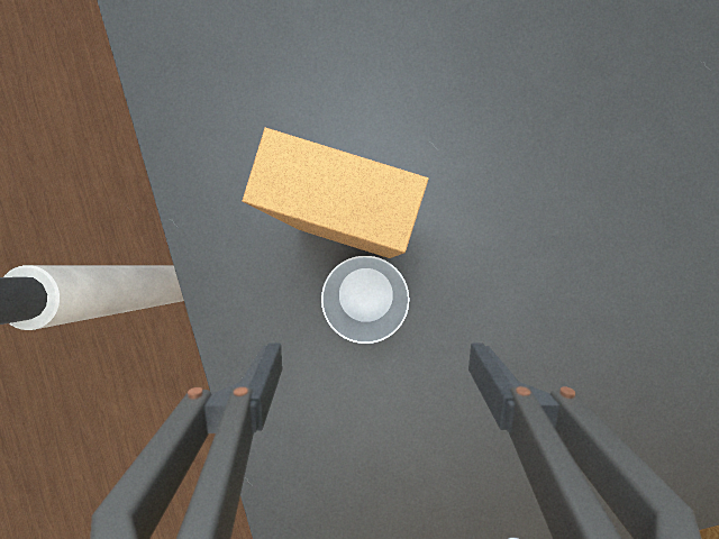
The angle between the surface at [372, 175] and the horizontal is 0 degrees.
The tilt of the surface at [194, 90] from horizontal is 0 degrees.
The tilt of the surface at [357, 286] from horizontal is 0 degrees.
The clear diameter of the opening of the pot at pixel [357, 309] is 0.102 m.
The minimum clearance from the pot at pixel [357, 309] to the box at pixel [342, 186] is 0.006 m.
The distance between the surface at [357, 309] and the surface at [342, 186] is 0.269 m.
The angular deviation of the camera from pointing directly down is 2 degrees.
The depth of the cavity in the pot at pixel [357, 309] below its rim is 0.072 m.
